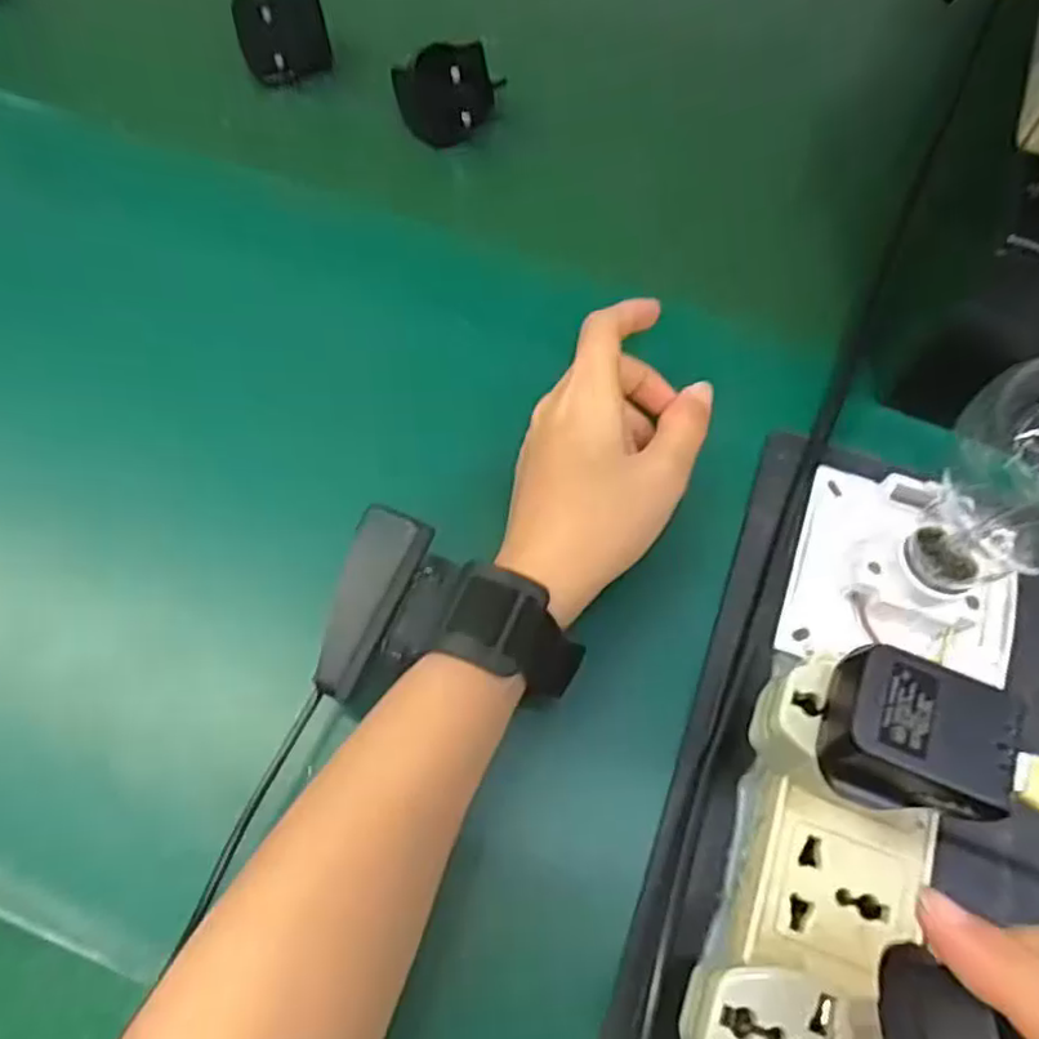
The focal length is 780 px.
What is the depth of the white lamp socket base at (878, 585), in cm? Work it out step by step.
Endpoints: (792, 561), (1017, 593)
Real size ~ 9.1 cm
Apparent size = sqrt((1017 - 792)**2 + (593 - 561)**2) = 227 px
Distance from the camera = focal length * real size / apparent size = 780 * 9.1 / 227 = 31.3 cm
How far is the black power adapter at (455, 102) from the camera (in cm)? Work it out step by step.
Endpoints: (415, 137), (505, 79)
Real size ~ 5.8 cm
Apparent size = sqrt((505 - 415)**2 + (137 - 79)**2) = 107 px
Distance from the camera = focal length * real size / apparent size = 780 * 5.8 / 107 = 42.3 cm
